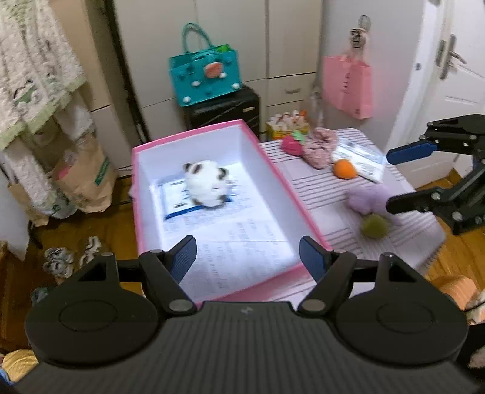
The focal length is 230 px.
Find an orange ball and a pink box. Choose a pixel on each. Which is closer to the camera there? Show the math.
Orange ball: pixel (344, 169), depth ≈ 44.0 cm
Pink box: pixel (274, 170), depth ≈ 32.9 cm
Compare the depths: 32.9 < 44.0
Closer to the camera: pink box
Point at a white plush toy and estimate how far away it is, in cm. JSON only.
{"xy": [206, 183], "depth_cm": 35.1}
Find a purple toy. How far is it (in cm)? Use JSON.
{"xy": [368, 197], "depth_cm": 38.1}
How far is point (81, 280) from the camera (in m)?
0.065
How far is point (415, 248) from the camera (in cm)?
33.3
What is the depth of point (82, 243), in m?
1.011
